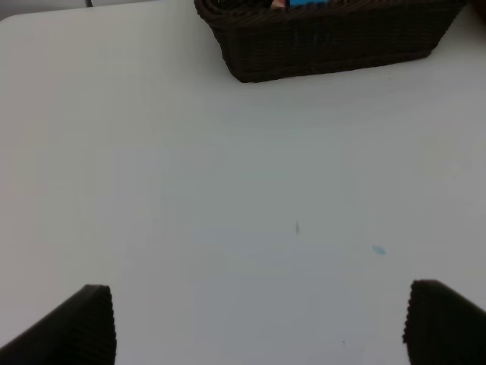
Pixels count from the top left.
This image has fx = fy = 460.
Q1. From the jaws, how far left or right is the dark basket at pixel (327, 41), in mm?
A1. 78 mm right

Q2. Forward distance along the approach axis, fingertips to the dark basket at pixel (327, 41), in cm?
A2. 37.1 cm

